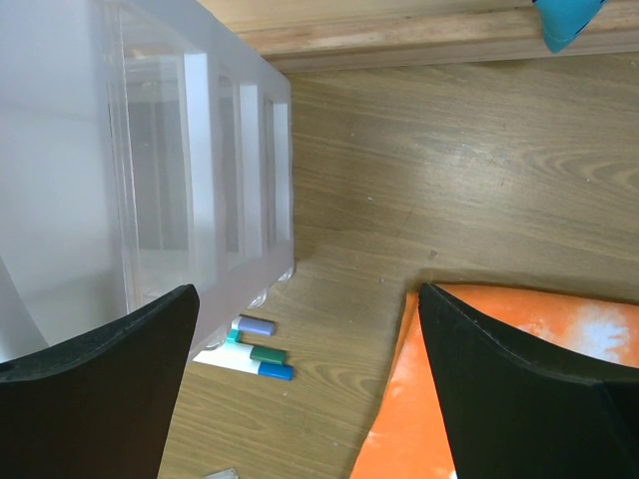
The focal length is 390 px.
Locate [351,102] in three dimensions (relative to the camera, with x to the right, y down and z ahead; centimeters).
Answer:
(2.3, -11.0, 30.7)

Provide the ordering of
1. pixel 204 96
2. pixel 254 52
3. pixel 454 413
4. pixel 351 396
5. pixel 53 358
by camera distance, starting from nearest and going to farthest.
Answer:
1. pixel 53 358
2. pixel 454 413
3. pixel 204 96
4. pixel 254 52
5. pixel 351 396

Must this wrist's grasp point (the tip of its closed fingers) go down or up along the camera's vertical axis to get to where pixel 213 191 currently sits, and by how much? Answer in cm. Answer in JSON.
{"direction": "up", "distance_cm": 4.4}

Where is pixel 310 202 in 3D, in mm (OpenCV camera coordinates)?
(-10, -33, 327)

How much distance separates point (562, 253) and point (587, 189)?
5.1 cm

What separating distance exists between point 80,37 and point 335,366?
29.9cm

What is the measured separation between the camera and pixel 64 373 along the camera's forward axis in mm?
74

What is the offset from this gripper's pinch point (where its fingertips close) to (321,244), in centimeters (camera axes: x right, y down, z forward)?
(0.6, -1.7, 18.2)

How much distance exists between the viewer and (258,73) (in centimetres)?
24.7

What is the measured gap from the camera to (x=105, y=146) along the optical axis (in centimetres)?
13.0

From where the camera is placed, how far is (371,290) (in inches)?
12.95

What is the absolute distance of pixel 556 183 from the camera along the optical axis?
28.8 cm

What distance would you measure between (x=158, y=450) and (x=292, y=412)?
26.8 centimetres

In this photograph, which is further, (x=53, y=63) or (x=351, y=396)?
(x=351, y=396)

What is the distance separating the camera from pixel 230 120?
0.737 feet

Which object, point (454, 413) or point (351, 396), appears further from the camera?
point (351, 396)

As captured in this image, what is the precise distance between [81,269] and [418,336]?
230mm

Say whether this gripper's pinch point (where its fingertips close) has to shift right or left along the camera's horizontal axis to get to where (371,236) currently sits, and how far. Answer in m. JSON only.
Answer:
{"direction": "right", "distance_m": 0.047}

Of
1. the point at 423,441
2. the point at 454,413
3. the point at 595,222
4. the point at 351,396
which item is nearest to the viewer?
the point at 454,413

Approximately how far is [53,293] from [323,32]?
22.3 centimetres

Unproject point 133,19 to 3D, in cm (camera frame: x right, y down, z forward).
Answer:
(-6.8, -7.9, 13.8)

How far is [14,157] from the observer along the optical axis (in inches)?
3.90

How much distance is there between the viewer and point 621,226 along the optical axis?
0.28 m

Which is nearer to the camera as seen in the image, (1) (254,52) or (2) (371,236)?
(1) (254,52)

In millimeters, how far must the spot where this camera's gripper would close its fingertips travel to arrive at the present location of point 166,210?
78

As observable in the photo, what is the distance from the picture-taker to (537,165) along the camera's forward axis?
11.36 inches

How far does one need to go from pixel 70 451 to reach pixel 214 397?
325 mm
